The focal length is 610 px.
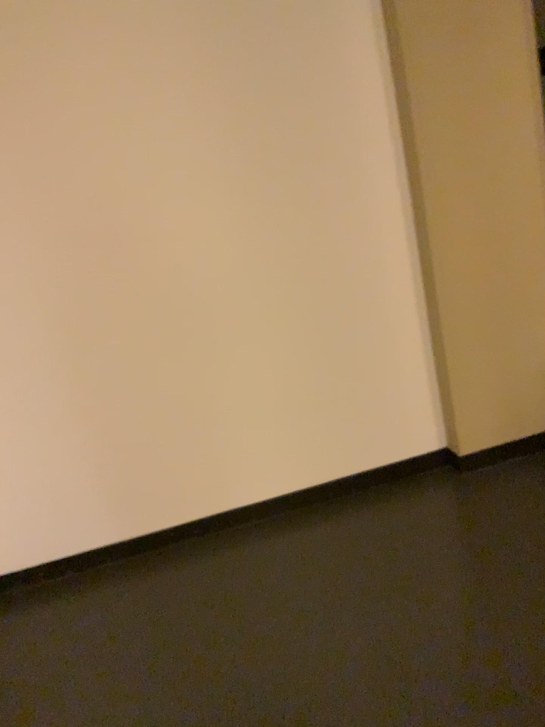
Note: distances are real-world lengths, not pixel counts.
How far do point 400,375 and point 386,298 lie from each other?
38 cm

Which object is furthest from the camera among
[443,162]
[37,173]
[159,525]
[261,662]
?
[159,525]

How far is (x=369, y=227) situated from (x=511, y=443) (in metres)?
1.28

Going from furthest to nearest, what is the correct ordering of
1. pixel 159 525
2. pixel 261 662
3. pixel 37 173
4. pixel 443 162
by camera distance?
pixel 159 525
pixel 443 162
pixel 37 173
pixel 261 662

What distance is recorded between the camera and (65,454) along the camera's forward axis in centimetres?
266

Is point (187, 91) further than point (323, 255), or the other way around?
point (323, 255)

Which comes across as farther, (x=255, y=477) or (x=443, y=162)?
(x=255, y=477)

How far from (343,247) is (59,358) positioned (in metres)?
1.32

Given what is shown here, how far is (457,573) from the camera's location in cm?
222

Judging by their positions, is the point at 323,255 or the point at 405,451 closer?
the point at 323,255

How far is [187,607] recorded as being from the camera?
2361mm

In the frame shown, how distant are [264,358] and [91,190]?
1.01 m

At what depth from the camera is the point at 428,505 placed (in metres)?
2.71

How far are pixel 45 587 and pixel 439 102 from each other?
267 cm

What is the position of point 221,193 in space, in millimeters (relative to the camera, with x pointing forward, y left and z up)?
(2561, 209, 681)

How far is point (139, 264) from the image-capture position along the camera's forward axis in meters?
2.55

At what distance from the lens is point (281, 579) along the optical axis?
2420mm

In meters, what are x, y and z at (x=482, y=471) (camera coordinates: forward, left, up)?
(2.89, -1.00, -0.55)

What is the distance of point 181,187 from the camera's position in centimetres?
252

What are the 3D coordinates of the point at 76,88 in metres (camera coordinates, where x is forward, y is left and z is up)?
(2.36, 0.75, 1.03)

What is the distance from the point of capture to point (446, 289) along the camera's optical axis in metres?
2.72

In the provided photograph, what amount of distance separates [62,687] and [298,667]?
82cm

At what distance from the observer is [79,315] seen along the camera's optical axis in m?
2.55
